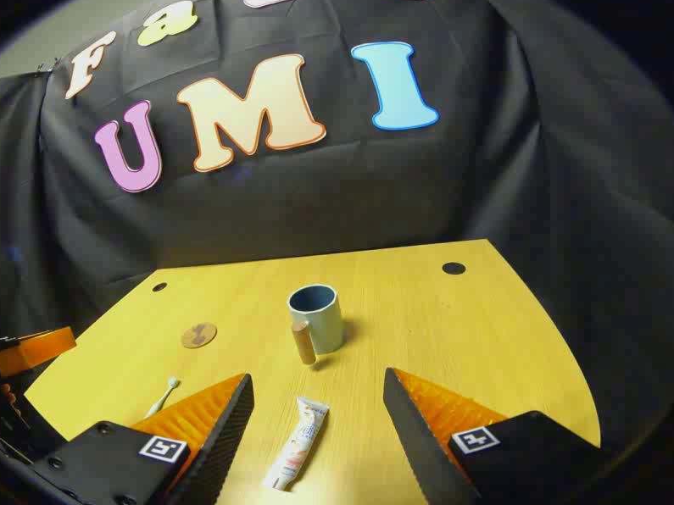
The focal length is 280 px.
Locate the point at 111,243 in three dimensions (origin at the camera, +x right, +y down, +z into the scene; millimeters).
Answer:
(-776, -46, 708)

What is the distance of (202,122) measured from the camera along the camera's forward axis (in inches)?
22.93

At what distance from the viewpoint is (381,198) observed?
0.69m

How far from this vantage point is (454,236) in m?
0.73

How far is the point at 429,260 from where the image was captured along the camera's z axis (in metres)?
0.65

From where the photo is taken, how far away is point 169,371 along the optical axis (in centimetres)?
38.8

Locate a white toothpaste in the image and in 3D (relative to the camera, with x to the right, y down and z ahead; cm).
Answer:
(298, 443), at (-3.7, 24.3, 23.4)

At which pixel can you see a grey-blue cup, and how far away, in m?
[318,315], 0.381 m

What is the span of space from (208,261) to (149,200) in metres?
0.29

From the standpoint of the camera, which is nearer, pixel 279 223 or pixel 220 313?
pixel 220 313

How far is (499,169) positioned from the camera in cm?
63.3

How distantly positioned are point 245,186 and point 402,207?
41.8 cm

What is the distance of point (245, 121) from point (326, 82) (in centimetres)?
23.5

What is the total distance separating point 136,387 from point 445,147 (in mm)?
912

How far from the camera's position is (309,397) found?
1.086 ft

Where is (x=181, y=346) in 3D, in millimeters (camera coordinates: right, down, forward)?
(-311, 214, 457)

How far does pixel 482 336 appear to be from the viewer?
383 mm

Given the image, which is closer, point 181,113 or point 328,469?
point 328,469

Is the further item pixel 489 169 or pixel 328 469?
pixel 489 169
